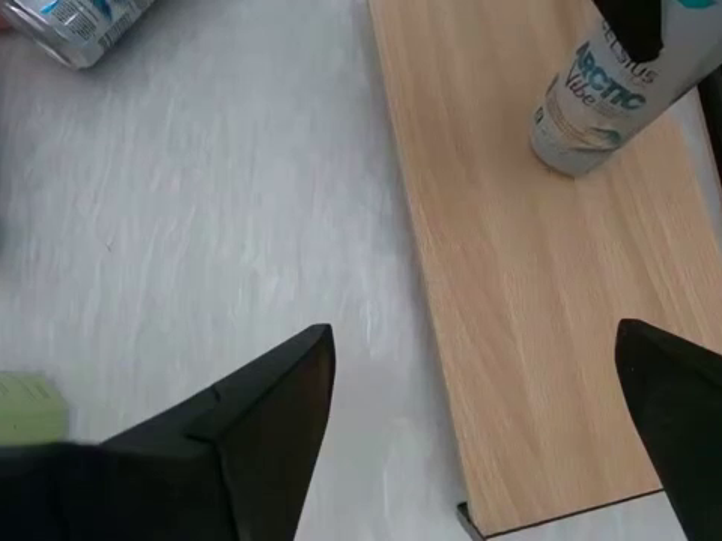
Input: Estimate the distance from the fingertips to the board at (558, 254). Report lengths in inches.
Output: ~8.3 inches
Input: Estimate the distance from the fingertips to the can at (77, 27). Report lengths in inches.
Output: ~13.5 inches
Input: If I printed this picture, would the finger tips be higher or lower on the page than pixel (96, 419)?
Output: higher
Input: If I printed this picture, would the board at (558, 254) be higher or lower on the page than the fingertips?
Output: higher
